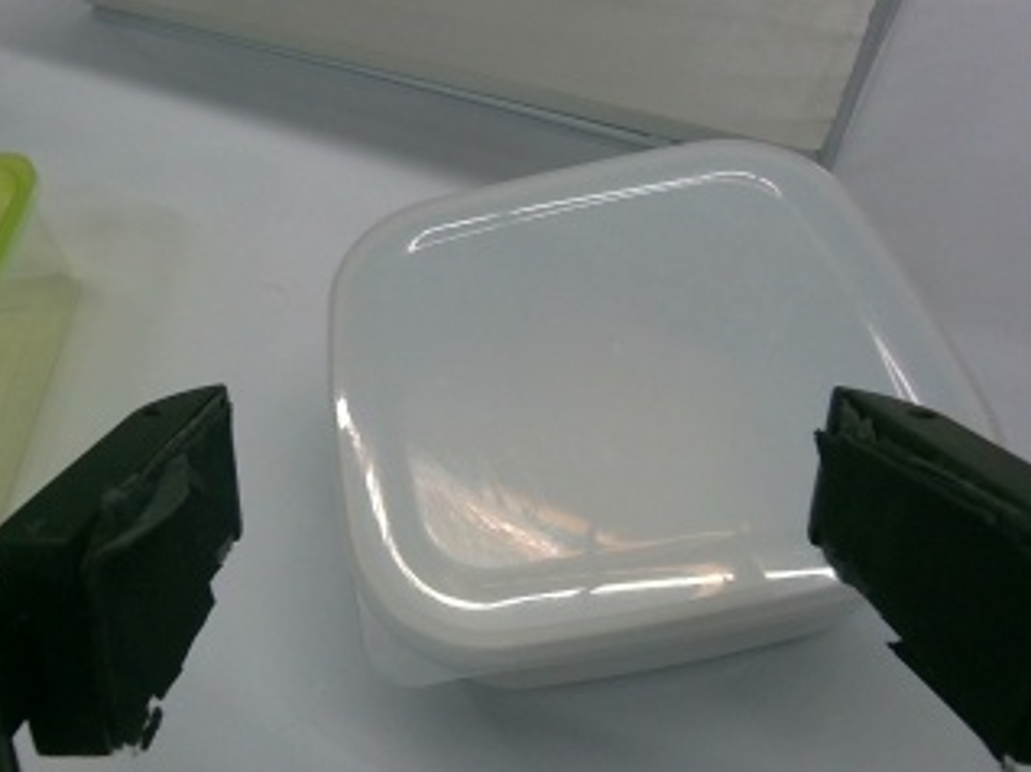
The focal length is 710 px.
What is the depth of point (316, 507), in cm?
21.8
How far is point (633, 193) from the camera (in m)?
0.175
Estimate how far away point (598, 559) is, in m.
0.129
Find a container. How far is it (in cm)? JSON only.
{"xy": [604, 319], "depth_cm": 15.7}
